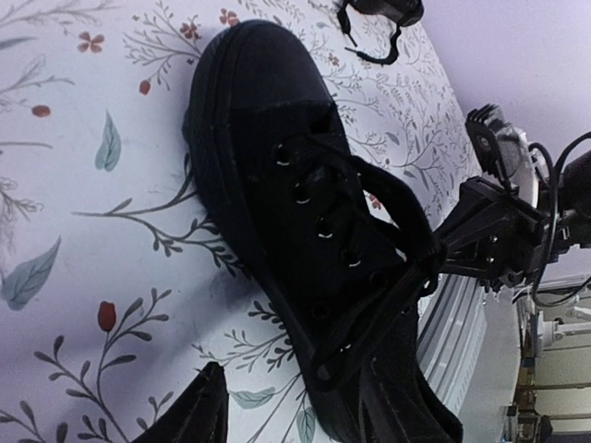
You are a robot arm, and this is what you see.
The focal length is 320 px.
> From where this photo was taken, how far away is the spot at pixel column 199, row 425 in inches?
2.5in
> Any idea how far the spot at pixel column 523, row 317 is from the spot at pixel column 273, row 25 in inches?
41.1in
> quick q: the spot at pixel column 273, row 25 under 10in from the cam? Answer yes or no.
Yes
